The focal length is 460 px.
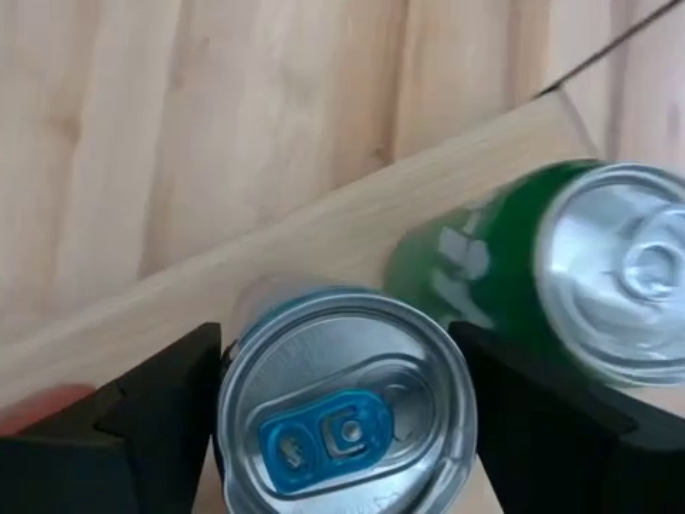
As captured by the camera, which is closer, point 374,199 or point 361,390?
point 361,390

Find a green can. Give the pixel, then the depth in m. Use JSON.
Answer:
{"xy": [565, 271], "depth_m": 0.113}

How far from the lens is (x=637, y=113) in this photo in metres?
0.317

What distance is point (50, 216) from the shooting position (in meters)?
0.239

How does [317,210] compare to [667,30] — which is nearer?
[317,210]

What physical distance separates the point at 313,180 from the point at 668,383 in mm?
196

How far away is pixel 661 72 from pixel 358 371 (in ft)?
1.133

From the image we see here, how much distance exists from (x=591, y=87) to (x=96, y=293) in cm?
32.8

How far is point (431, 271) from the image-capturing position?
161mm

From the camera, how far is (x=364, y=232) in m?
0.231

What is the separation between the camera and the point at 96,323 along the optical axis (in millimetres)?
204

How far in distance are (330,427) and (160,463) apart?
30 millimetres

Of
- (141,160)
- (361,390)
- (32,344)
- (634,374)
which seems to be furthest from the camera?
(141,160)

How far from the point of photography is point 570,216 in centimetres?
11.4

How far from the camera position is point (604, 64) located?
1.030 ft

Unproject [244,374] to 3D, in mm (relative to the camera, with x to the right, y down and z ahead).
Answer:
(-18, 22, 83)

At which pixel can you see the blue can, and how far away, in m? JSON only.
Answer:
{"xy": [344, 419], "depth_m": 0.085}

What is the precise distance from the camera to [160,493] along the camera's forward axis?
0.068m

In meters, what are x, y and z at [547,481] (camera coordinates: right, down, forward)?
(0.031, 0.035, 0.074)
